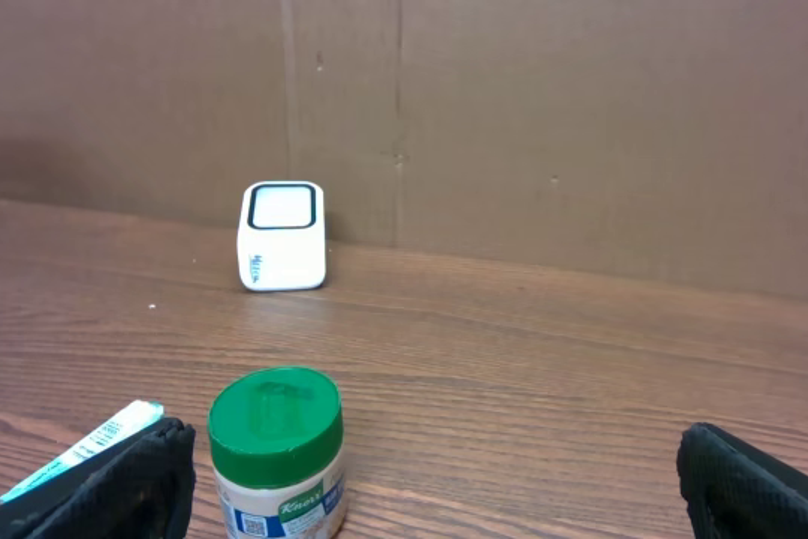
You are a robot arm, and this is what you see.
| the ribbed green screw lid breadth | 61 mm |
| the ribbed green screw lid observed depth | 247 mm |
